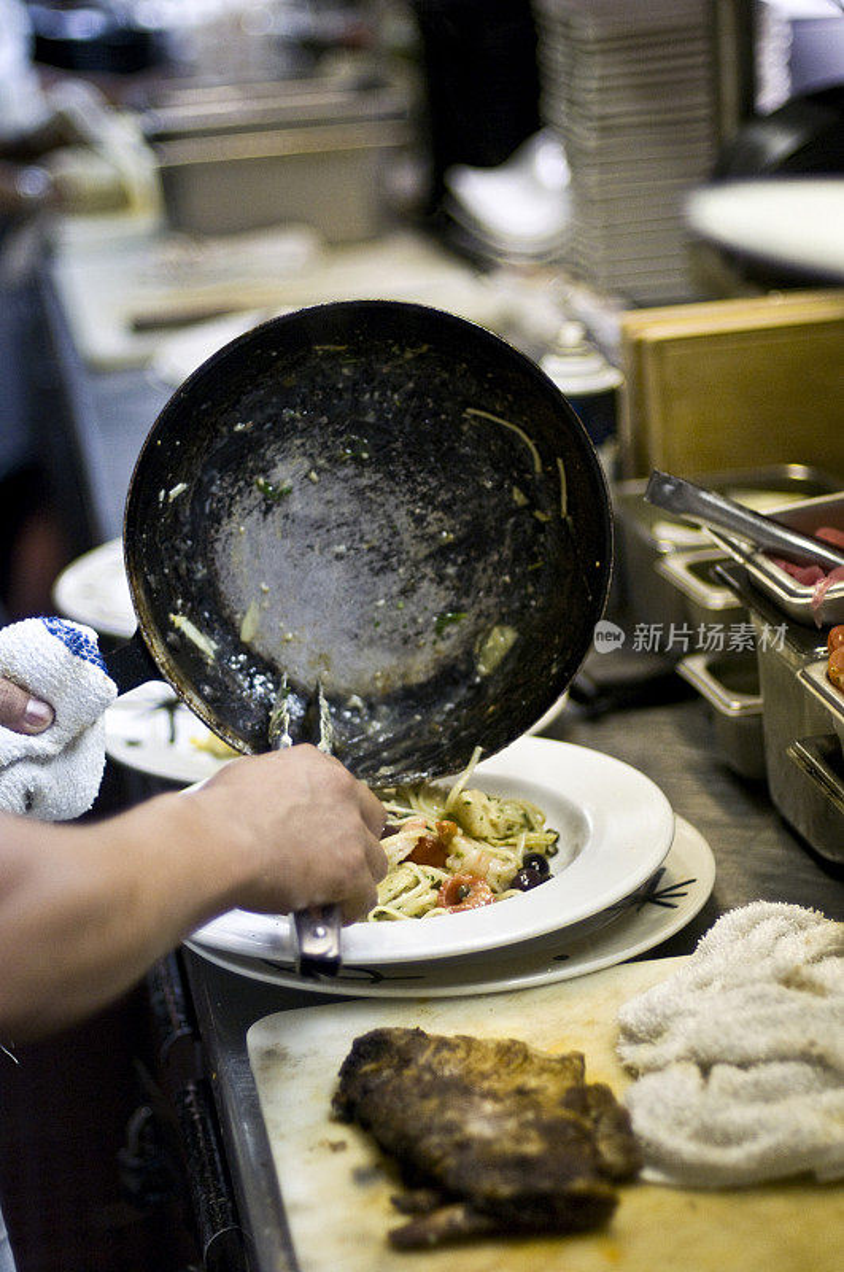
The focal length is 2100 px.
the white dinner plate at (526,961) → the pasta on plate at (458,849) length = 122mm
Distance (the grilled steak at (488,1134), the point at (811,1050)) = 161mm
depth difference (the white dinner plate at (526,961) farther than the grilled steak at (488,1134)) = 174mm
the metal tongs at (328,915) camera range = 1066mm
